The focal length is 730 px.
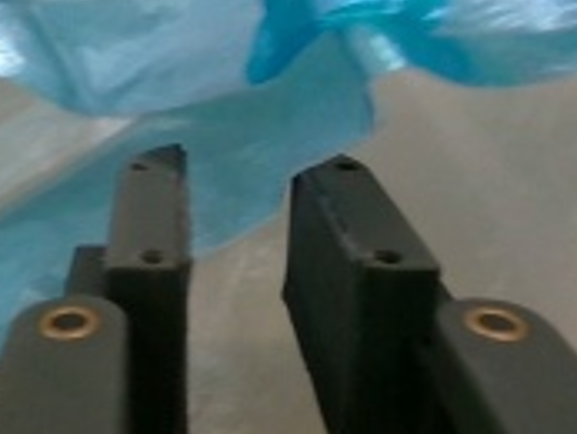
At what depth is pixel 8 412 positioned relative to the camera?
2.15 inches

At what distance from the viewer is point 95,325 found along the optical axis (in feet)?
0.21

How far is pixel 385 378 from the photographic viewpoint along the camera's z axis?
0.256 feet

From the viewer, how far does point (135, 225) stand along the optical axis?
0.08 meters

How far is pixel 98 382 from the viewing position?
0.06 metres
